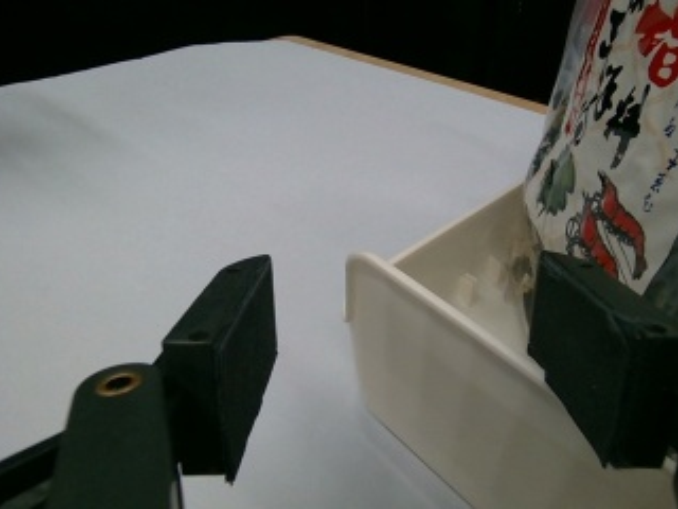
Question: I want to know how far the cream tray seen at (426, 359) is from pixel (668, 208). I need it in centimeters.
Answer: 7.5

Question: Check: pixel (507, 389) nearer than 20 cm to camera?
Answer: Yes.

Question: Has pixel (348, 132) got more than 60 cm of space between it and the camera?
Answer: No.

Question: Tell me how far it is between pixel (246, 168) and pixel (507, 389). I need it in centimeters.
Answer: 29.6

